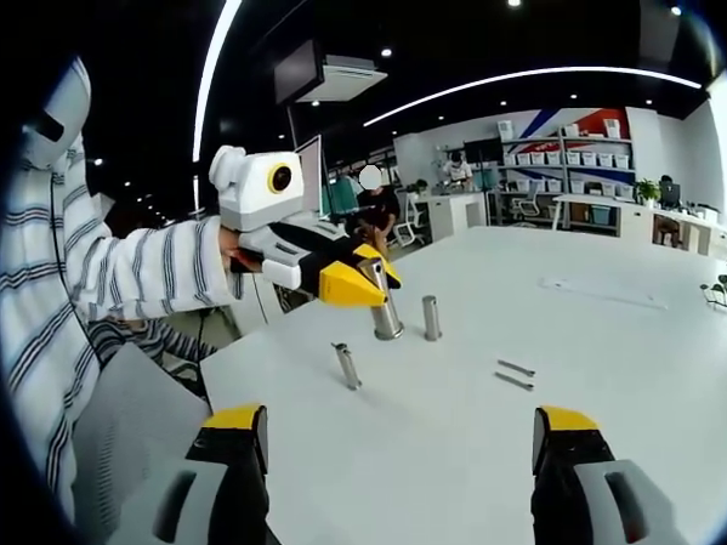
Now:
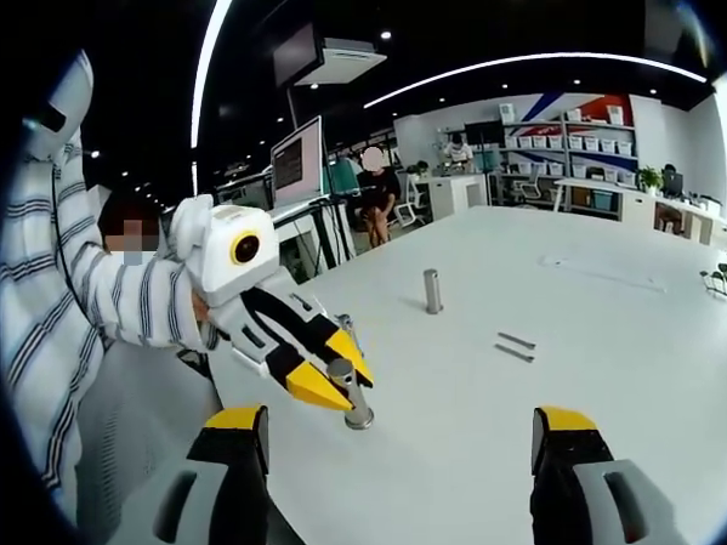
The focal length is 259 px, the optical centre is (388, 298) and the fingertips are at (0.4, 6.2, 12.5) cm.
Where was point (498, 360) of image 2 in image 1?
[497, 389]
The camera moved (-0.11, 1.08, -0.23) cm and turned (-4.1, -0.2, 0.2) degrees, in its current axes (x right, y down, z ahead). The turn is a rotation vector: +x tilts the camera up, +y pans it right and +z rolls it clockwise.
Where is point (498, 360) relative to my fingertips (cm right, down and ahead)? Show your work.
Match in image 1: (497, 389)
Lens distortion: too large to triangulate
Depth ≈ 26.8 cm
Right of the camera ≈ 12.5 cm
Down from the camera ≈ 7.1 cm
Offset = (right, down, depth) − fingertips = (12.5, 7.1, 26.8) − (0.4, 6.2, 12.5) = (12.1, 0.9, 14.3) cm
Between the fingers? no
